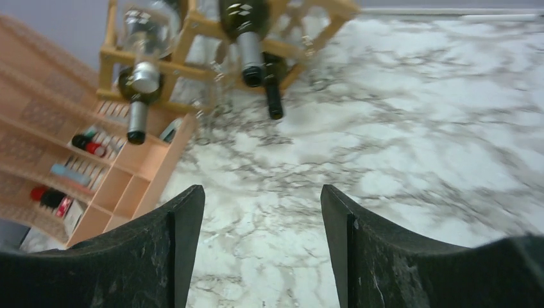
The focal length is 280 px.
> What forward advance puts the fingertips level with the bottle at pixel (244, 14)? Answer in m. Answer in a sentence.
The gripper's remaining advance to be level with the bottle at pixel (244, 14) is 0.291 meters.
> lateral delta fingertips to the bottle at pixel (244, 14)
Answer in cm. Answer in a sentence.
The lateral move that lines the hand up with the bottle at pixel (244, 14) is 3.2 centimeters to the left.
